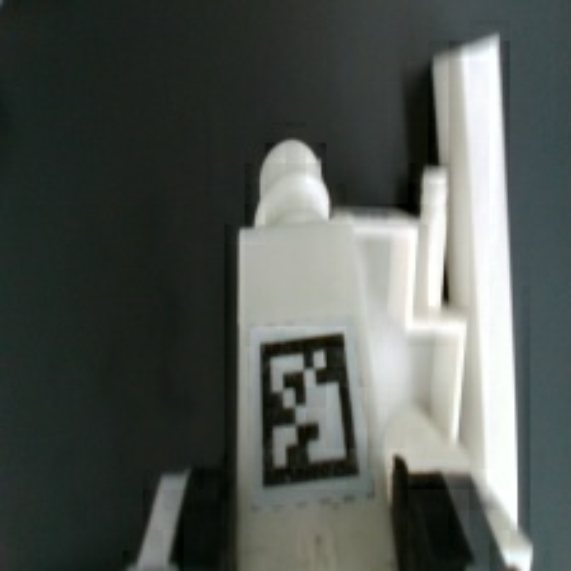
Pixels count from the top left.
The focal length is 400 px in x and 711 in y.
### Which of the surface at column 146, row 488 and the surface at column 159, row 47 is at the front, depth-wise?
surface at column 159, row 47

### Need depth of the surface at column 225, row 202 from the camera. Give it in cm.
22.1

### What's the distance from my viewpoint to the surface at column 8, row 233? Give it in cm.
20.9

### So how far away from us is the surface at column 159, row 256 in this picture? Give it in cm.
22.0

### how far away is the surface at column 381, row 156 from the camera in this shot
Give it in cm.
22.9

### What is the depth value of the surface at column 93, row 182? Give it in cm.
21.0

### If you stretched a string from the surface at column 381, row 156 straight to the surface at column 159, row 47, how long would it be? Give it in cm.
12.3

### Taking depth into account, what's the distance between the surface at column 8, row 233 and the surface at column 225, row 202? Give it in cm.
11.1

